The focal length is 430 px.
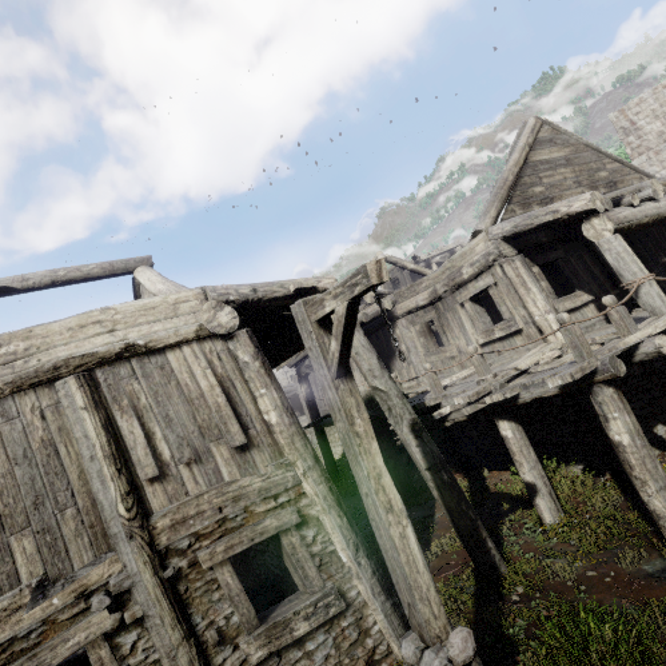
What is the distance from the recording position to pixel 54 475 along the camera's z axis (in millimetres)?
4958

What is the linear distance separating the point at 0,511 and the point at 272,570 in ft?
18.2

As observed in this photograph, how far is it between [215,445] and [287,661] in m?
2.75

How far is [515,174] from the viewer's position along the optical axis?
11.8 meters

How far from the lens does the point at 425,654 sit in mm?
4236

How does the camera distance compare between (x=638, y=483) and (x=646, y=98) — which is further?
(x=646, y=98)

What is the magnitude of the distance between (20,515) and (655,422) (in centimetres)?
1203

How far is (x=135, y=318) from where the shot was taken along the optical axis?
5997 millimetres

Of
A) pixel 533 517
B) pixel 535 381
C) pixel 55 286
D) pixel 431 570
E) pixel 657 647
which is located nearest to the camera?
pixel 657 647

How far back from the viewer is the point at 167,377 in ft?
19.5

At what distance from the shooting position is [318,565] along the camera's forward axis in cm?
603

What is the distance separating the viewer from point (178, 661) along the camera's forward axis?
483cm

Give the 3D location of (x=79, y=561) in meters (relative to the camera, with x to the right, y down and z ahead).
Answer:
(-2.96, 2.64, 4.84)

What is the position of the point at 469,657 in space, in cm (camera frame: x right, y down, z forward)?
(124, 302, 427)

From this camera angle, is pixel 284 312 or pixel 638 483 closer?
pixel 638 483

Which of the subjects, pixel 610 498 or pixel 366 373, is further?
pixel 610 498

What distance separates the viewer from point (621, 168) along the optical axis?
551 inches

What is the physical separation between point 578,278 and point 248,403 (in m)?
9.09

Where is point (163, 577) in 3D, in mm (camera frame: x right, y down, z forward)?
(-2045, 2910, 5079)

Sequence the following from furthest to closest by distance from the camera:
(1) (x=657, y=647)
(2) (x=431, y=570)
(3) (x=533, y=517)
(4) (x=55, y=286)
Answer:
(4) (x=55, y=286), (3) (x=533, y=517), (2) (x=431, y=570), (1) (x=657, y=647)

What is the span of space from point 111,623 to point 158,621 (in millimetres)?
498

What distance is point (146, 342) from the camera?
5.88m

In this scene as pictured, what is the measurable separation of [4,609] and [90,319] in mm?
3386
